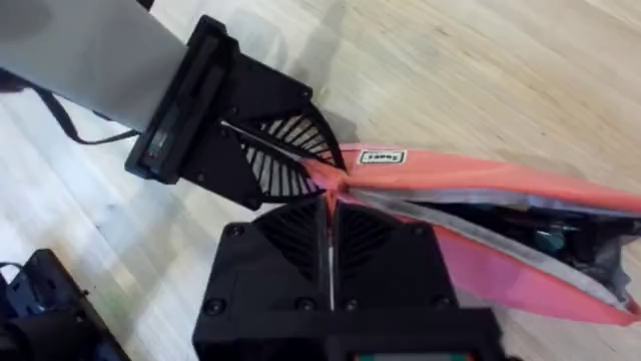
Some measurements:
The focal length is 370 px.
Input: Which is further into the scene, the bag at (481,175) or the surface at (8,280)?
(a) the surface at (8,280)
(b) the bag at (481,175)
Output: (a)
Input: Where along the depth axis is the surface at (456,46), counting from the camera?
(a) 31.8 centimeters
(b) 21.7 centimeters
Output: (a)
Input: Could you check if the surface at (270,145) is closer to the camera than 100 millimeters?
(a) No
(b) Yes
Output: (a)
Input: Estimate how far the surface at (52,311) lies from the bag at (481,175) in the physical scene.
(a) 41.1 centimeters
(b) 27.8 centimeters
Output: (a)
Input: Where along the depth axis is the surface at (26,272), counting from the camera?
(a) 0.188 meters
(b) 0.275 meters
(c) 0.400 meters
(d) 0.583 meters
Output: (c)
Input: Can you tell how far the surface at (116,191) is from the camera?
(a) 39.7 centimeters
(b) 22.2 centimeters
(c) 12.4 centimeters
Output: (a)
